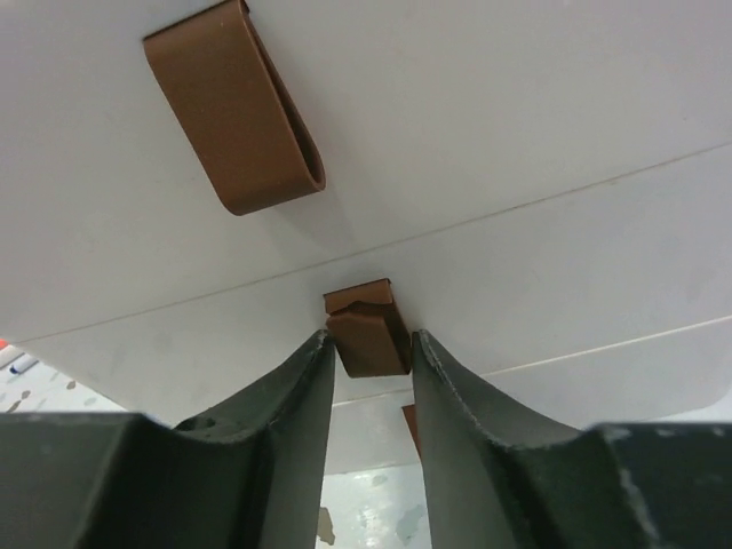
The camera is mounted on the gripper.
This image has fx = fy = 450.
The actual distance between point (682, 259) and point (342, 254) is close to 4 in.
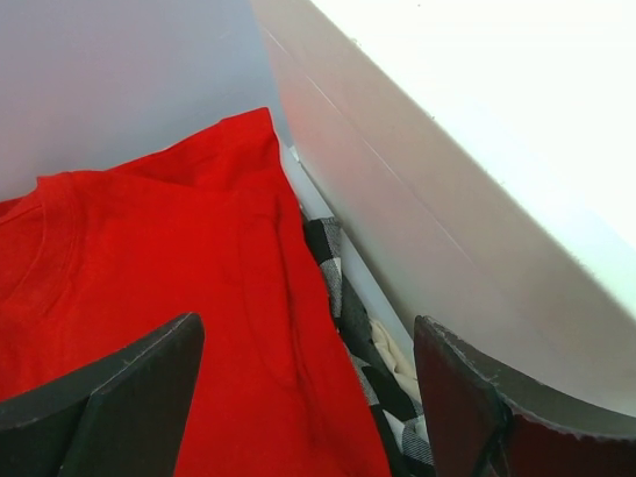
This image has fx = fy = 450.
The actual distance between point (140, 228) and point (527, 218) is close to 12 in.
